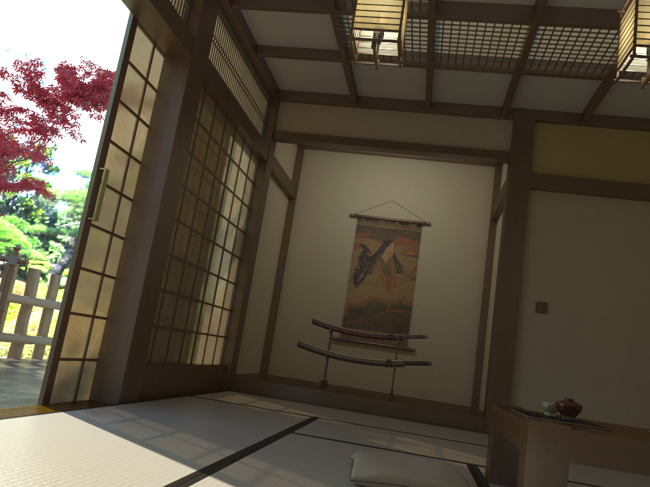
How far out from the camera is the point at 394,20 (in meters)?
2.58

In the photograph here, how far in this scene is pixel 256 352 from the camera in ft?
21.6

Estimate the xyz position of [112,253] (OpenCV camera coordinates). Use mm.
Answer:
(-1288, 59, 3626)

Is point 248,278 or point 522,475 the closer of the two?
point 522,475

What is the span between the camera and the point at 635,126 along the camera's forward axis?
213 inches

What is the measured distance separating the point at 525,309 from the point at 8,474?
4.51 meters

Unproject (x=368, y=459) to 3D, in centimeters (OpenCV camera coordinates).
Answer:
(17, 85, 235)

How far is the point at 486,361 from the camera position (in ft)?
20.3

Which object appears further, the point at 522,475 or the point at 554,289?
the point at 554,289

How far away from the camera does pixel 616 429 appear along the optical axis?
7.58 feet

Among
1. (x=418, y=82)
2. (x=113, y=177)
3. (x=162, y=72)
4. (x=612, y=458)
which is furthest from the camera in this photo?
(x=418, y=82)

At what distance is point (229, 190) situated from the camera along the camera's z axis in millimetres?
5185

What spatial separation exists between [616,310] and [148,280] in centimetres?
395

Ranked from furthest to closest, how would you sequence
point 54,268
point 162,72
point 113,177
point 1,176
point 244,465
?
point 54,268
point 1,176
point 162,72
point 113,177
point 244,465

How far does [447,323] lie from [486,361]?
0.68m

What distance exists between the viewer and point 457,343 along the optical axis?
6643 millimetres

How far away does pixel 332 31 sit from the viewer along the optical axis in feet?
15.7

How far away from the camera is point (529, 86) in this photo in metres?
5.16

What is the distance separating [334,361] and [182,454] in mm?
4572

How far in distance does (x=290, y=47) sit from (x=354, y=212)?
248 centimetres

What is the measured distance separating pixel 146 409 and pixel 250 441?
0.87 metres

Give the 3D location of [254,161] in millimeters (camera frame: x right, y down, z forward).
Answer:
(-686, -797, 5768)

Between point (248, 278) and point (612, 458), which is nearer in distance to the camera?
point (612, 458)
